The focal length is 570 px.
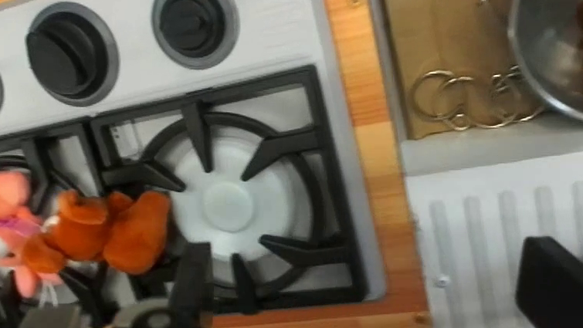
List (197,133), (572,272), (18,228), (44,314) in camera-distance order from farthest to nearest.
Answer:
(18,228) > (197,133) > (572,272) > (44,314)

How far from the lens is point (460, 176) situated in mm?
316

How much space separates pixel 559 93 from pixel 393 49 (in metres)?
0.109

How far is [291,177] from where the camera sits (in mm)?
310

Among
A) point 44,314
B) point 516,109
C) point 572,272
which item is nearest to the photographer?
point 44,314

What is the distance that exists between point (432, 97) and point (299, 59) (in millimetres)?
132

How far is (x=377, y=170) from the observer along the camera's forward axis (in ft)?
1.060

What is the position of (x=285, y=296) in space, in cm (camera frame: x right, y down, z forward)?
(-0.4, 8.0, 33.4)

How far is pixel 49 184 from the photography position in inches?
13.35

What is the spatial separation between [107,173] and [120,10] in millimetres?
91

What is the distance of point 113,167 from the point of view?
0.327 meters

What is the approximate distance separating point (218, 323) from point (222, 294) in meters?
0.047

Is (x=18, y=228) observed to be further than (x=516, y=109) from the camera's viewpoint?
No

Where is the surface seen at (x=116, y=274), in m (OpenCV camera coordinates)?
(-0.112, 0.071, 0.356)

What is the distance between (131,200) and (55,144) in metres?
0.063

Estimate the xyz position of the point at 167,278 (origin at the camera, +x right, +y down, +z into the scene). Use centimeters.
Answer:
(-7.5, 7.0, 33.9)

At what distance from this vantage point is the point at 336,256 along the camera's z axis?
1.021 feet

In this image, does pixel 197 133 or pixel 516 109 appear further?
pixel 516 109

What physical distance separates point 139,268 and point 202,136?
0.082m

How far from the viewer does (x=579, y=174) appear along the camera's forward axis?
0.988ft

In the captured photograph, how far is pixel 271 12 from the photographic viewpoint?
299 mm

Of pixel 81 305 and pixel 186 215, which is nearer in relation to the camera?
pixel 186 215

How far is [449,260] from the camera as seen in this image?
33.0 cm
